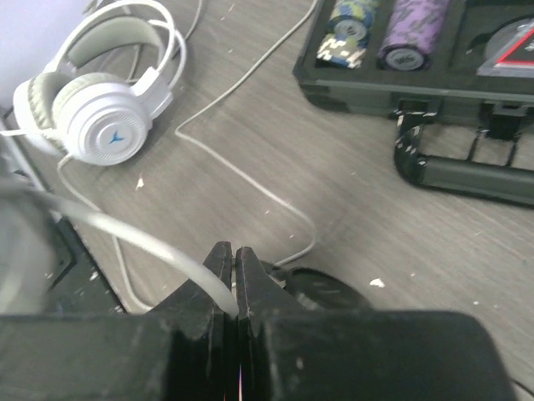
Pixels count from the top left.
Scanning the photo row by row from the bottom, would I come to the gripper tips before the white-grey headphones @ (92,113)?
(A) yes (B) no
A
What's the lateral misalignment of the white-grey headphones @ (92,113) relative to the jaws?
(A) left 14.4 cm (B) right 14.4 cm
A
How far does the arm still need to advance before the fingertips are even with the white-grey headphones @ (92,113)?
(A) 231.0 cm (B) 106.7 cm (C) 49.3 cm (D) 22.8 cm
D
